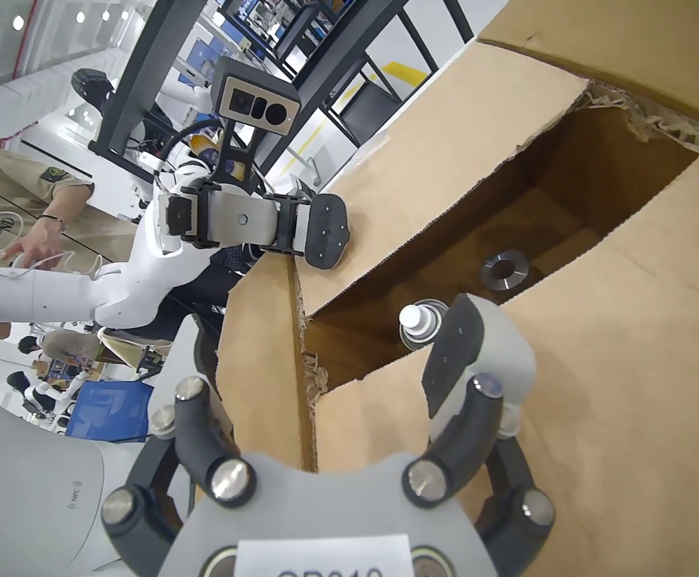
What's the 3D distance the spot at (562, 412) to the spot at (118, 33)? -> 622.2 cm.
Give me the range from the camera to the spray can at (416, 319). -> 18.1 cm.
If I'm looking through this camera, how far away is the spot at (408, 186)? -> 18.0 cm.
Farther one, the spot at (452, 107) or the spot at (537, 264)? -> The spot at (537, 264).
